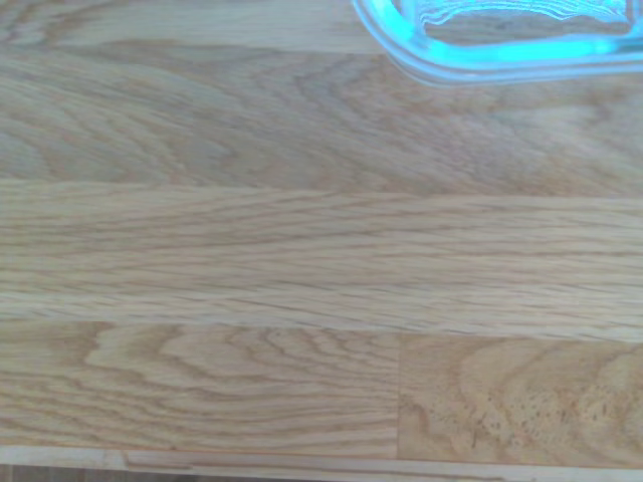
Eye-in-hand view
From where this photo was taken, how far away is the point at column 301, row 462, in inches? I'd estimate 8.3 inches.
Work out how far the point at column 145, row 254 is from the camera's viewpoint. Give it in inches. Its depth is about 8.5 inches.
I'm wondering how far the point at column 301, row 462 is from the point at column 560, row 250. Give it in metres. They're about 0.117 metres apart.
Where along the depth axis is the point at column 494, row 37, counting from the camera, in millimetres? I'd say 217 millimetres.
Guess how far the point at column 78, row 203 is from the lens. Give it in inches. Its depth is about 8.6 inches.
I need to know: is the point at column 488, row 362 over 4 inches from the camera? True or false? True.
